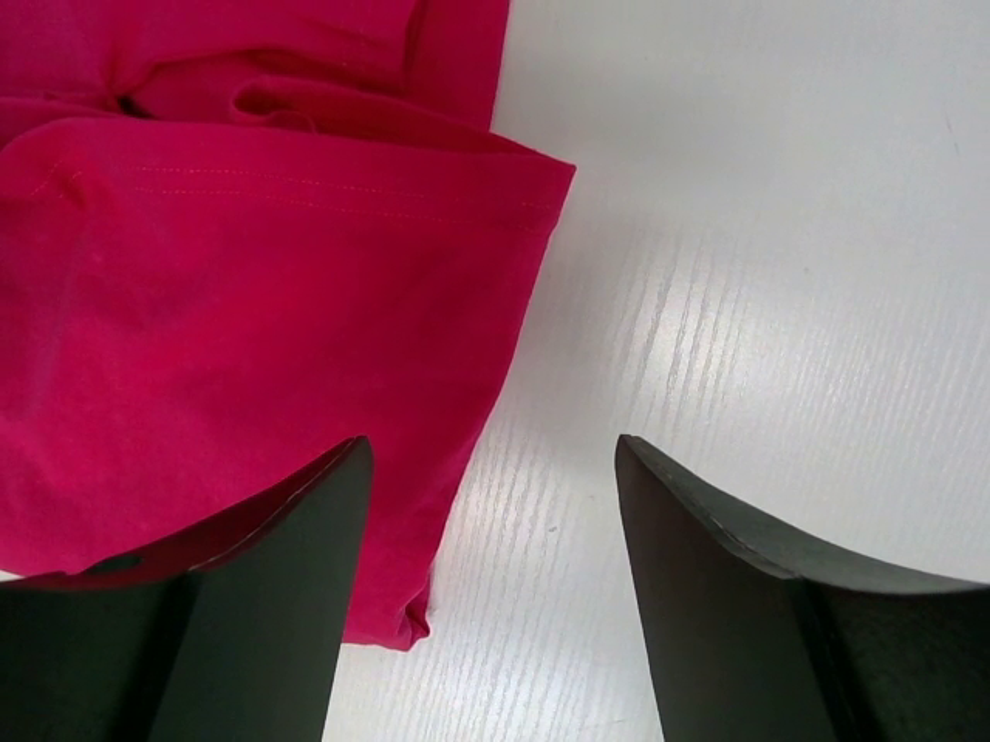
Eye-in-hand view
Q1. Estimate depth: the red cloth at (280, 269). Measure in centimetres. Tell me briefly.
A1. It's about 20.8 centimeters away.

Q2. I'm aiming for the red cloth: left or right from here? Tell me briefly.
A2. Left, as far as I can tell.

